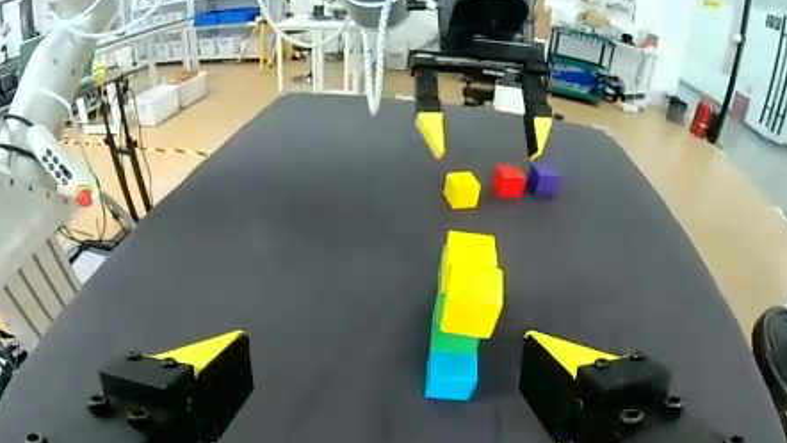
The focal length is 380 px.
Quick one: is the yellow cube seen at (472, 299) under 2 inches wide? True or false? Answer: true
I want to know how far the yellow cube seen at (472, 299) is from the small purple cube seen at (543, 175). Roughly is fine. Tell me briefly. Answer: Around 12 inches, point to point.
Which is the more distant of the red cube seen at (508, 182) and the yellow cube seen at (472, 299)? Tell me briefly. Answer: The red cube, by depth.
